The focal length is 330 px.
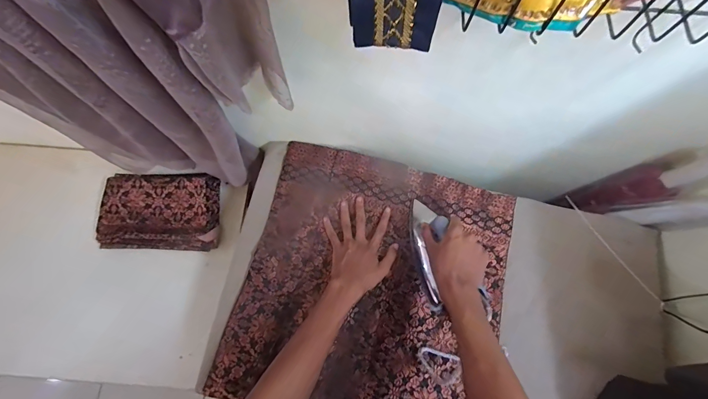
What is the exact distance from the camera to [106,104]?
513 mm

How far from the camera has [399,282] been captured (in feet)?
2.068

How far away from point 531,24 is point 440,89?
391 mm

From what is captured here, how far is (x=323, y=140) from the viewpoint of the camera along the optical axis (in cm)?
72.5

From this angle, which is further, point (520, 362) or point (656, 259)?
point (656, 259)

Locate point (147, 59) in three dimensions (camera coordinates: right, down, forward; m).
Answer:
(-0.231, -0.157, 0.374)

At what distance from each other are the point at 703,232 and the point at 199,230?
1.012 m

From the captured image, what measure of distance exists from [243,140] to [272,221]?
0.606ft

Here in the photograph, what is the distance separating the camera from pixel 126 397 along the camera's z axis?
4.517 feet

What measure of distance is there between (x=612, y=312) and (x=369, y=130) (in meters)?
0.579

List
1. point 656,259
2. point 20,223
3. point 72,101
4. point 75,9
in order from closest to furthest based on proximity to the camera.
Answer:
point 75,9
point 72,101
point 656,259
point 20,223

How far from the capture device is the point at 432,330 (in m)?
0.608

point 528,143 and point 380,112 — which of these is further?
point 380,112

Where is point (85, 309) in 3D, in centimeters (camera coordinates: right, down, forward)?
(-80.4, 33.0, 99.7)

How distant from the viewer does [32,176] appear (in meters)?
0.885

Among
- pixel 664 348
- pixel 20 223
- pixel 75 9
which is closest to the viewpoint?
pixel 75 9

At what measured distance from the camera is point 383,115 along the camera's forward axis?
69.2cm

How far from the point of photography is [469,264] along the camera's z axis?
0.521 metres

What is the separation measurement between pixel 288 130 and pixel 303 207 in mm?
165

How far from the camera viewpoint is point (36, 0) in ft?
1.066

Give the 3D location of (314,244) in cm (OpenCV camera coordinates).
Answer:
(-7.7, 8.8, 64.8)

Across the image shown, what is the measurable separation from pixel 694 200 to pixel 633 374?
0.334 m

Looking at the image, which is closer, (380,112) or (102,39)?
(102,39)
